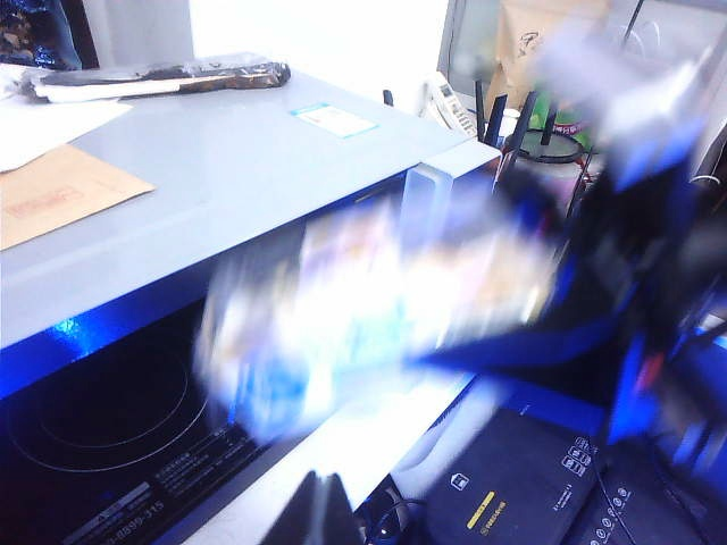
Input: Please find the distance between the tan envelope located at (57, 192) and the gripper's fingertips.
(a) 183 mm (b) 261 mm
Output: b
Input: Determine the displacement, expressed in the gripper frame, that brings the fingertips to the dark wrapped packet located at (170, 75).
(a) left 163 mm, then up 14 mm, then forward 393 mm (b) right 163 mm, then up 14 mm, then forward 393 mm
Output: a
